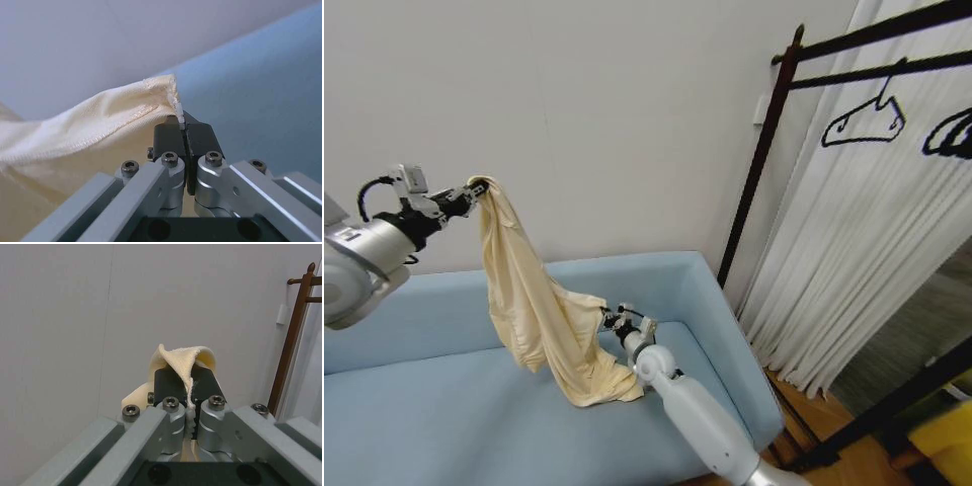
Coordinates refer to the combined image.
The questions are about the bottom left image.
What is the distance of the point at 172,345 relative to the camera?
59.1 centimetres

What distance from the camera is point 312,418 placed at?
1169 millimetres

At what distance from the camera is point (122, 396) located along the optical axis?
530mm

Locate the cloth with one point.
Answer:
(183, 362)
